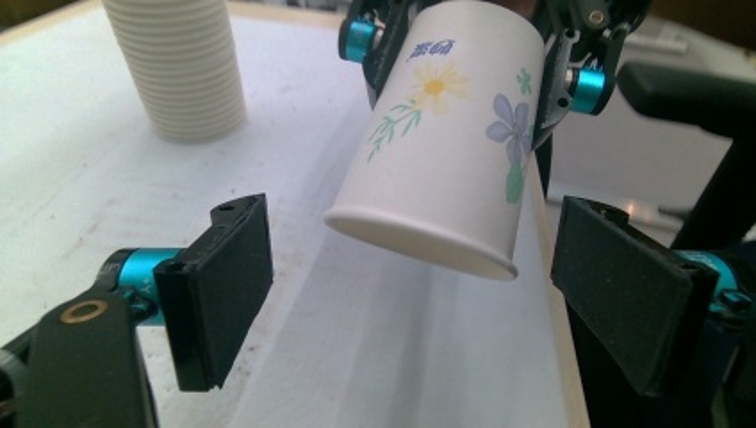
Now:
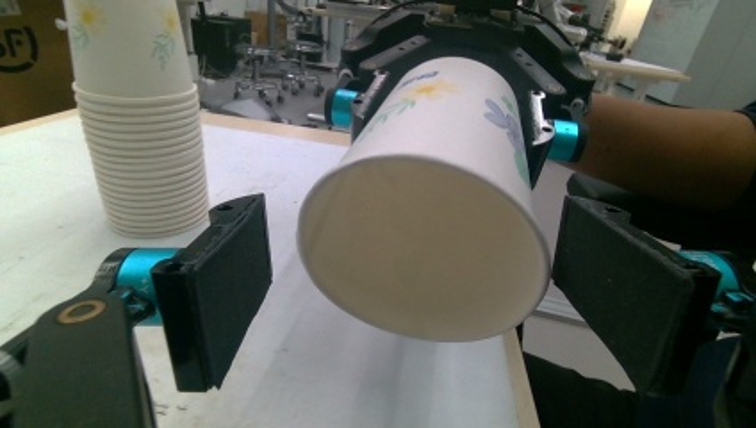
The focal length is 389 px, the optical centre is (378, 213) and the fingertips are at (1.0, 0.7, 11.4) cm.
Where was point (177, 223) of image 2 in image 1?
[219, 128]
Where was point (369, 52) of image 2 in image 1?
out of view
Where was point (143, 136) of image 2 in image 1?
[174, 39]
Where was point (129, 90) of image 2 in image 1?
out of view
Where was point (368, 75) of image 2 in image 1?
out of view
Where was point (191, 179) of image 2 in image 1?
[226, 82]
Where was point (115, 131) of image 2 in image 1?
[144, 33]
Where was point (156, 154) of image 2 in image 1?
[190, 57]
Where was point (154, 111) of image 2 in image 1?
[182, 10]
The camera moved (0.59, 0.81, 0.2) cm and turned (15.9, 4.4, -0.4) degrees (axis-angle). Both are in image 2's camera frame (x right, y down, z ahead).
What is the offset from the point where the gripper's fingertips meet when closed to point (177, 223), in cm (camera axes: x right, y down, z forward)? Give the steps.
In image 1: (219, 128)
Lens distortion: small, but there's too little parallax to triangulate reliably
Depth by eye: about 28.3 cm
Right of the camera: about -14.8 cm
Down from the camera: about 0.7 cm
Offset = (right, down, depth) - fingertips = (-14.8, 0.7, 28.3) - (1.0, 0.7, 11.4) = (-15.8, 0.0, 16.9) cm
Between the fingers? no
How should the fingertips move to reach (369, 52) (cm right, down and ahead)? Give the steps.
In image 1: out of view, so can't triangulate
Depth by eye: about 18.6 cm
Right of the camera = (x - centre x) * depth / focal length = (369 - 378) * 18.6 / 389 = -0.4 cm
Down from the camera = (y - centre y) * depth / focal length = (52 - 213) * 18.6 / 389 = -7.7 cm
Offset = (right, down, depth) - fingertips = (-0.4, -7.7, 18.6) - (1.0, 0.7, 11.4) = (-1.4, -8.4, 7.2) cm
Between the fingers? no
